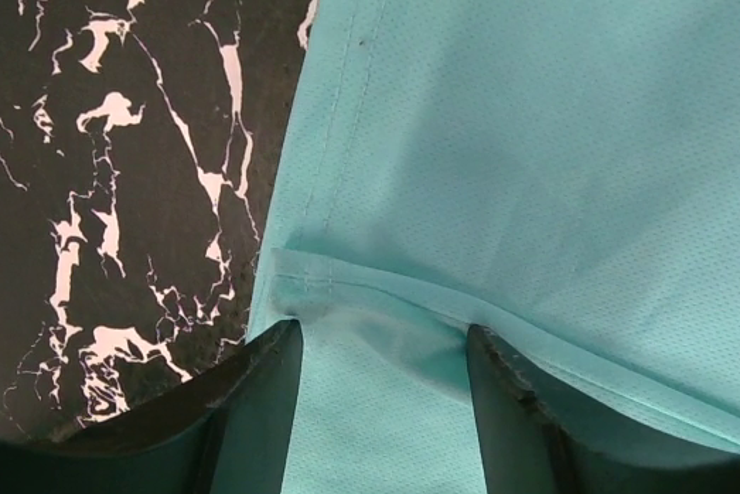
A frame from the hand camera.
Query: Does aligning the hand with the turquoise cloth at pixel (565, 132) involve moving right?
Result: Yes.
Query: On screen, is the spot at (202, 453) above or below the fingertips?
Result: The spot at (202, 453) appears below the fingertips in the photo.
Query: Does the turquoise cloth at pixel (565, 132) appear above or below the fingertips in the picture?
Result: In the picture, the turquoise cloth at pixel (565, 132) is above the fingertips.
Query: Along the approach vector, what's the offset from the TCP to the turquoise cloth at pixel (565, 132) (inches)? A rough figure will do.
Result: 1 inch.
